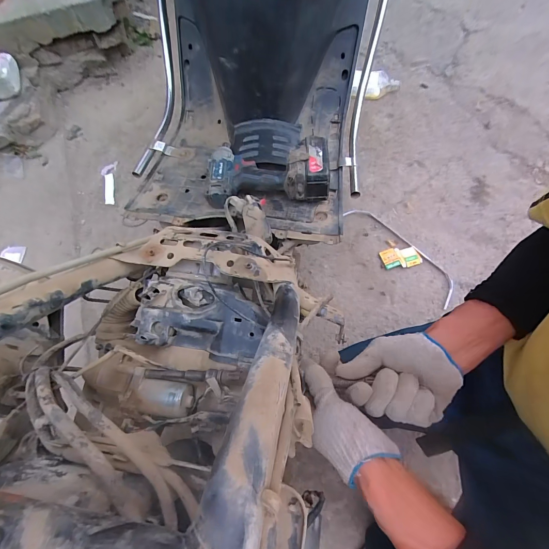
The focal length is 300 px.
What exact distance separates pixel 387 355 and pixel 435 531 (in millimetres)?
169

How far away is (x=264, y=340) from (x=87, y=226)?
0.914m

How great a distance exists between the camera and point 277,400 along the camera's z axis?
234 millimetres

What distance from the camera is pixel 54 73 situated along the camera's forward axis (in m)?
1.103

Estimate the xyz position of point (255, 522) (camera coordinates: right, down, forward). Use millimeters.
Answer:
(-10, 139, 161)

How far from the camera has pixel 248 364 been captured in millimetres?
445

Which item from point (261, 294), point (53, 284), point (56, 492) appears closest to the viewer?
point (56, 492)

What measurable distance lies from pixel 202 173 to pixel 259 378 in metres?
0.541

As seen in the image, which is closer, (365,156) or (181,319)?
(181,319)

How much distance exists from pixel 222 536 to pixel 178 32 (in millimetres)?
868

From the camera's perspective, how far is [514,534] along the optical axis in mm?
317

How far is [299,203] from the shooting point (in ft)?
2.001

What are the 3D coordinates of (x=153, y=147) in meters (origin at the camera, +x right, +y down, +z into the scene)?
(-0.270, -0.281, 0.698)

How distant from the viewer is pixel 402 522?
10.38 inches

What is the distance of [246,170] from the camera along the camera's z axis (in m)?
0.603

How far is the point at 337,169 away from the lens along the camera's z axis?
654 millimetres

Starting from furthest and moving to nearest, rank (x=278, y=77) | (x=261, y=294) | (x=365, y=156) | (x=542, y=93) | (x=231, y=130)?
1. (x=542, y=93)
2. (x=365, y=156)
3. (x=231, y=130)
4. (x=278, y=77)
5. (x=261, y=294)

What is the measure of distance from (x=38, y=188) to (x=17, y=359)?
838 millimetres

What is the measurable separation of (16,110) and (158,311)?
102.9cm

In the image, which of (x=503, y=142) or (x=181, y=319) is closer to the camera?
(x=181, y=319)

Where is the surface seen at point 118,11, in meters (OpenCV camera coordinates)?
(-0.504, -0.848, 1.041)

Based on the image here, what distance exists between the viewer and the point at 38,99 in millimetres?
1064
